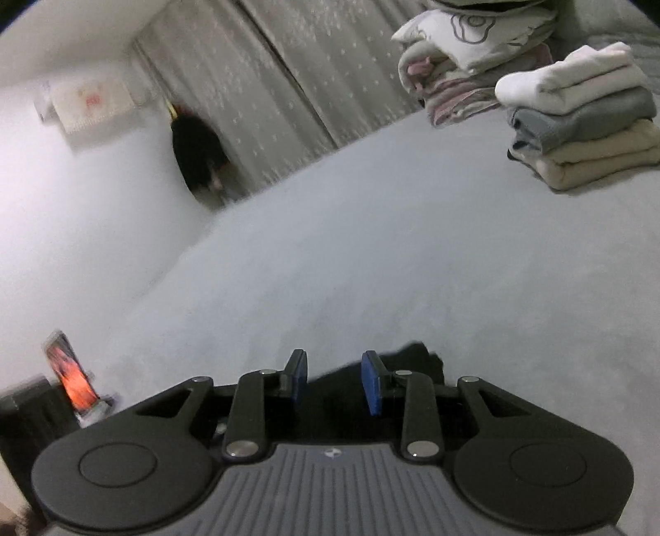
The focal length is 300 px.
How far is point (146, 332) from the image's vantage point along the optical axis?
0.72 m

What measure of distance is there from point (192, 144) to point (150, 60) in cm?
119.8

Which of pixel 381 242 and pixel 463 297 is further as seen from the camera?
pixel 381 242

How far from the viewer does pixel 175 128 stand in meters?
2.34

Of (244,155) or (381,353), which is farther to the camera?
(244,155)

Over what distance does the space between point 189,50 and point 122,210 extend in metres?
1.63

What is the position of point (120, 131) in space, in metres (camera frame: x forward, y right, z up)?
(1.996, -1.871, 1.371)

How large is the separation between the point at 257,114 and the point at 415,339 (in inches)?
106.14

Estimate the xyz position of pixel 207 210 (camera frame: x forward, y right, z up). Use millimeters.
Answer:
(2798, -1214, 738)

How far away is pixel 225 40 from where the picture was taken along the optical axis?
1926 mm

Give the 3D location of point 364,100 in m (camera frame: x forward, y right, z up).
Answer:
(2.108, 0.264, 1.460)

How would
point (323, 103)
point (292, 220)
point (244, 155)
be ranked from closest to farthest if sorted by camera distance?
1. point (292, 220)
2. point (323, 103)
3. point (244, 155)

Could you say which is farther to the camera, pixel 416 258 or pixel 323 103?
pixel 323 103

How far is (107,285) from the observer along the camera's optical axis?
1715 mm

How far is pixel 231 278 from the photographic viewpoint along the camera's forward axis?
64.7 centimetres

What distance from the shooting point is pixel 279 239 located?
67.3 cm

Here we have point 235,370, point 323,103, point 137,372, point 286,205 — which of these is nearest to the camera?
point 235,370

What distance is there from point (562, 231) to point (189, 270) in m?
1.09

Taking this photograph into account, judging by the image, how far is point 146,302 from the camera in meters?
1.09

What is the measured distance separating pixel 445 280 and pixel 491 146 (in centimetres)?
36.7

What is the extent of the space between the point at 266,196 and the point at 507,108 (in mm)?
1213

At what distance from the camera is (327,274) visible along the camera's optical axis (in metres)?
0.41

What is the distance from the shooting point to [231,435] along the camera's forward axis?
0.06 metres
